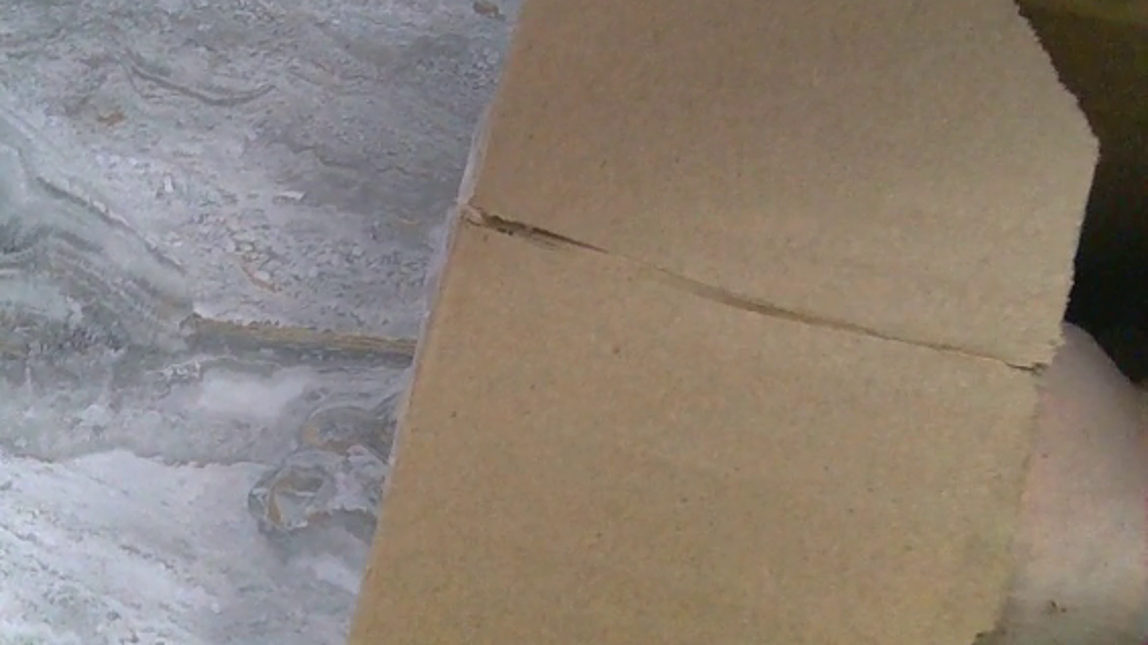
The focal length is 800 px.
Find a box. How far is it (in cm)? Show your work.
Position in the image: (752, 287)
Endpoints: (415, 370), (1013, 523)
Apparent span = √((1013 - 415)² + (523 - 370)²) = 617 px
True span ≈ 6.6 cm
Distance = focal length × true span / apparent span = 800 × 6.6 / 617 = 8.6 cm
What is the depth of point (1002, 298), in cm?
8.3
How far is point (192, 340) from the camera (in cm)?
26.2
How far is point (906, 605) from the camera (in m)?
0.085
